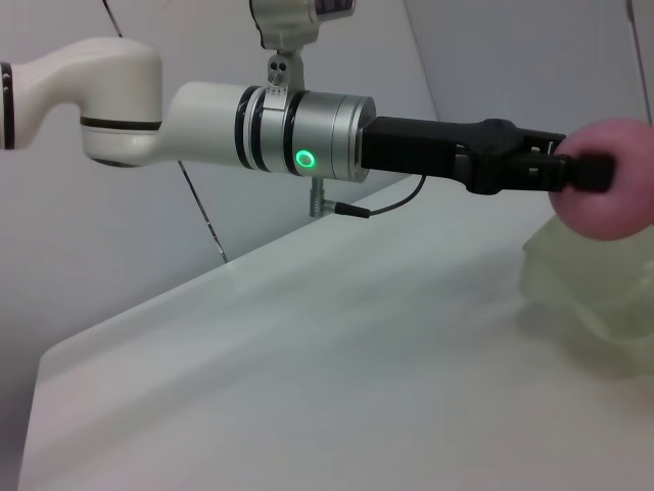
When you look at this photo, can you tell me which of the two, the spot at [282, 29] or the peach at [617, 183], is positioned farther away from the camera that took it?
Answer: The spot at [282, 29], by depth.
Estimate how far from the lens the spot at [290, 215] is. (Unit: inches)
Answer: Depth: 34.3 in.
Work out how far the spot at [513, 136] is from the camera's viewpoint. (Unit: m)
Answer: The depth is 0.372 m.
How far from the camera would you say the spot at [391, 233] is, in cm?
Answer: 71.2 cm, roughly.
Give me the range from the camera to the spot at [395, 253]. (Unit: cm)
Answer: Close to 65.5 cm.
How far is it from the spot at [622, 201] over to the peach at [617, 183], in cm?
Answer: roughly 1.0 cm
